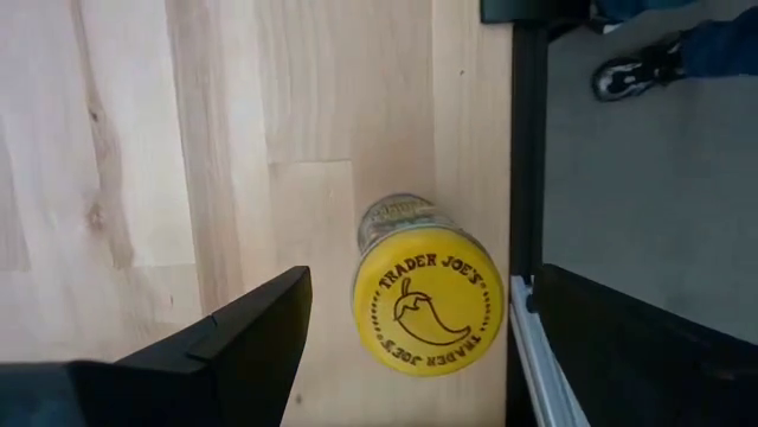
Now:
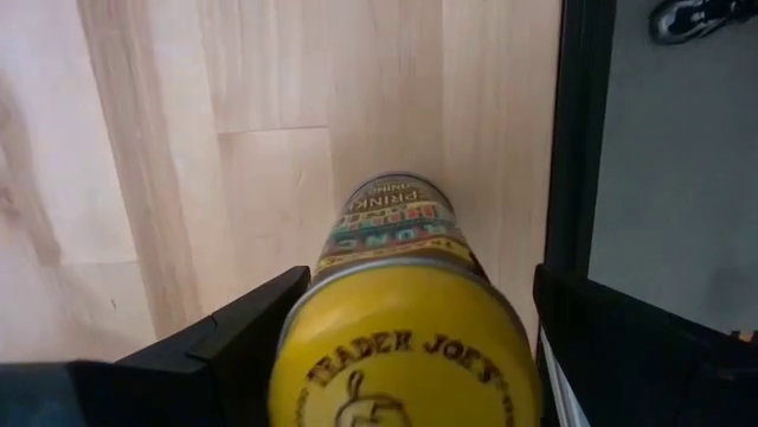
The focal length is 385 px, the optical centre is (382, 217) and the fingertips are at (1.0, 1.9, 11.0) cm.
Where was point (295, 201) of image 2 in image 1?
[324, 213]
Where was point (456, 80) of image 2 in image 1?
[442, 127]
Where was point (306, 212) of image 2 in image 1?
[332, 223]
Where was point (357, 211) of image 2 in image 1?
[381, 214]
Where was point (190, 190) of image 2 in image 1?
[243, 206]
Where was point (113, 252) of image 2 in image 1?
[176, 257]
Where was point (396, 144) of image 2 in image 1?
[400, 173]
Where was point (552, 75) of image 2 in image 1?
[508, 125]
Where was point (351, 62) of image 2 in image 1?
[369, 114]
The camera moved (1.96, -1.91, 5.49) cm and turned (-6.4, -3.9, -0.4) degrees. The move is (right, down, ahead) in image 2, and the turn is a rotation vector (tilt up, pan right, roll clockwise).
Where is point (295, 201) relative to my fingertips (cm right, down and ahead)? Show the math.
Match in image 1: (324, 213)
Lens distortion: small
With the camera's turn undone = (324, 213) rotated by (6.4, 3.9, 0.4) degrees = (350, 170)
Shift in x = 350 - 295 = 55 px
Pixels from centre = 350 - 382 = -32 px
Depth = (focal length * move right - pixels from centre * move ahead) / shift = (385 * 1.96 - (-32) * 5.49) / 55 = (754.6 - (-175.68)) / 55 = 930.28 / 55 = 16.9 cm
Right of the camera = (x - centre x) * depth / focal length = (295 - 382) * 16.9 / 385 = -3.8 cm
Down from the camera = (y - centre y) * depth / focal length = (201 - 217) * 16.9 / 385 = -0.7 cm
Offset = (right, down, depth) - fingertips = (-3.8, -0.7, 16.9) - (1.0, 1.9, 11.0) = (-4.8, -2.6, 5.9) cm
Between the fingers? no
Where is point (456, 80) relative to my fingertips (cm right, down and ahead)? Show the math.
Match in image 1: (442, 127)
Lens distortion: small, but the point shifts too little to triangulate reliably
Depth by eye ≈ 15.0 cm
Right of the camera = (x - centre x) * depth / focal length = (456 - 382) * 15.0 / 385 = 2.9 cm
Down from the camera = (y - centre y) * depth / focal length = (80 - 217) * 15.0 / 385 = -5.3 cm
Offset = (right, down, depth) - fingertips = (2.9, -5.3, 15.0) - (1.0, 1.9, 11.0) = (1.9, -7.2, 4.0) cm
Between the fingers? no
